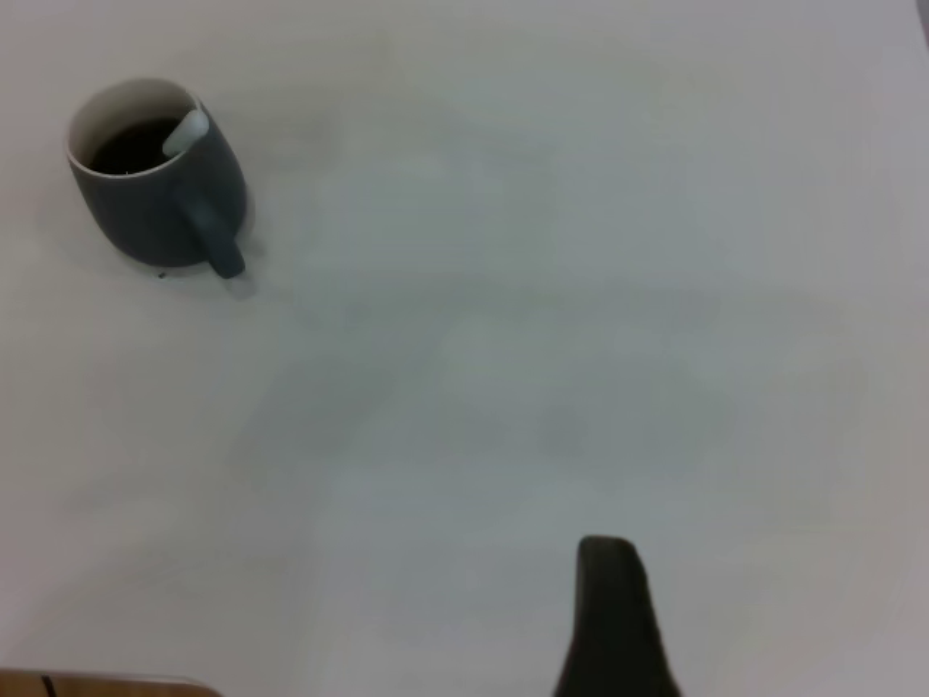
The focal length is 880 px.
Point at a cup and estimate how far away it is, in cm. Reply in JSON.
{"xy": [153, 196], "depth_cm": 52.9}
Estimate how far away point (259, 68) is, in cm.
68.2
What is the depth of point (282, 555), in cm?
49.7
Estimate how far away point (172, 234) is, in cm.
56.1
